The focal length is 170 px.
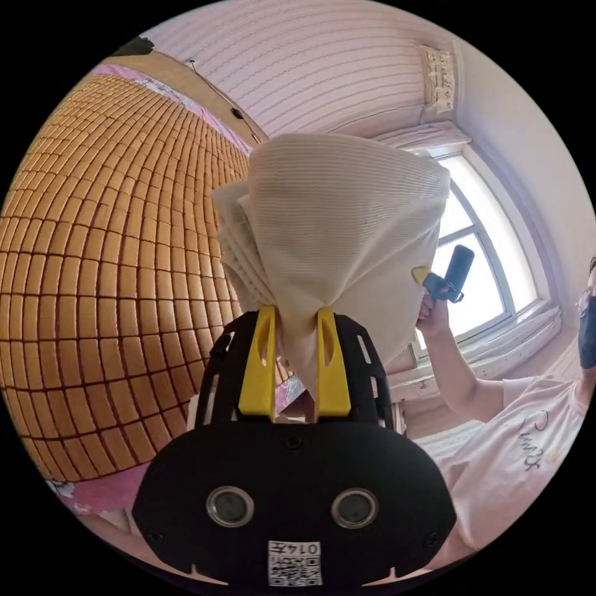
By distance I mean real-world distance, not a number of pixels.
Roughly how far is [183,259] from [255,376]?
0.798ft

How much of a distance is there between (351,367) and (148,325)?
0.214m

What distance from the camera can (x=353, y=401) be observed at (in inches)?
2.46

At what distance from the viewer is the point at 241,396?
0.063 m

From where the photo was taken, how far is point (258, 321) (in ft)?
0.327

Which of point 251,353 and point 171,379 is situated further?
point 171,379

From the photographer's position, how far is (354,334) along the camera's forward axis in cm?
9.5

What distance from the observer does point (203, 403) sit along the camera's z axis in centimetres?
6.0

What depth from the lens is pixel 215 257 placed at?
0.951ft

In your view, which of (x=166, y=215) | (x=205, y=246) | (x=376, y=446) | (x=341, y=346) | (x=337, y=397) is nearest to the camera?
(x=376, y=446)

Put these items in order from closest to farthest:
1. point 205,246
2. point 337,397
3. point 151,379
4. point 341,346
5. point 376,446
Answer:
point 376,446 < point 337,397 < point 341,346 < point 151,379 < point 205,246

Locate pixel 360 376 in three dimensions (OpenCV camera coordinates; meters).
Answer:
(0.027, 0.033, 0.073)

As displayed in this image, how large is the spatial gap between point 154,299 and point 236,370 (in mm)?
183

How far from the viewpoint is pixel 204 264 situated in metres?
0.262

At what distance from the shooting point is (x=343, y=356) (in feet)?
0.268

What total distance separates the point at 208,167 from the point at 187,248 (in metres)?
0.295

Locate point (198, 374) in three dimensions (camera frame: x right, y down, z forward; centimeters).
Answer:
(-13.2, 9.1, 19.2)

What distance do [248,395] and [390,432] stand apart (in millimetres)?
56

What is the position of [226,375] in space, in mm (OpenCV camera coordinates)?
(-33, 32, 70)

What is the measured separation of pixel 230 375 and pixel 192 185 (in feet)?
1.324

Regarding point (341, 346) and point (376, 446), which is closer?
point (376, 446)

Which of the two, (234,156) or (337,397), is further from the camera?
(234,156)

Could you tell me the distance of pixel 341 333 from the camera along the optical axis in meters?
0.095
